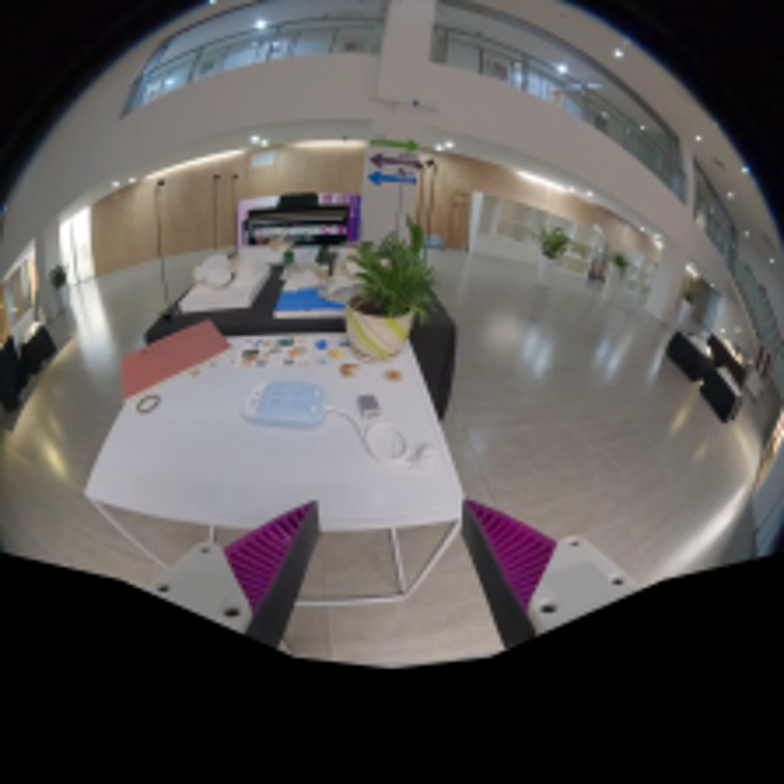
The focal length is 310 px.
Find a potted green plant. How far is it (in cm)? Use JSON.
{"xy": [397, 285], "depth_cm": 69.2}
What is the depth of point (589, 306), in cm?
434.4
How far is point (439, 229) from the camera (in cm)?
520.8
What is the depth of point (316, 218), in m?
3.44
